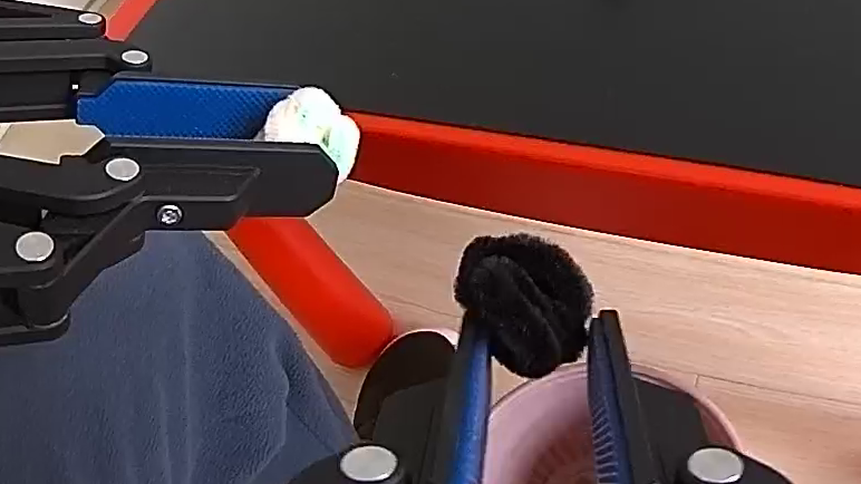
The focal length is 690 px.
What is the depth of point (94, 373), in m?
0.227
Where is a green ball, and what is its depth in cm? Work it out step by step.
Pixel: (311, 122)
Endpoints: (274, 105), (357, 150)
Size in pixels = sqrt((357 - 274)**2 + (150 - 105)**2) = 94 px
True size ~ 2.2 cm
Depth = focal length * true size / size in pixels = 690 * 2.2 / 94 = 16.1 cm
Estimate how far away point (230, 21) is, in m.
0.364
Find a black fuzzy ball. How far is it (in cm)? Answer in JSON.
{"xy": [525, 303], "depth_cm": 11.1}
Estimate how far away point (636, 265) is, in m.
0.744
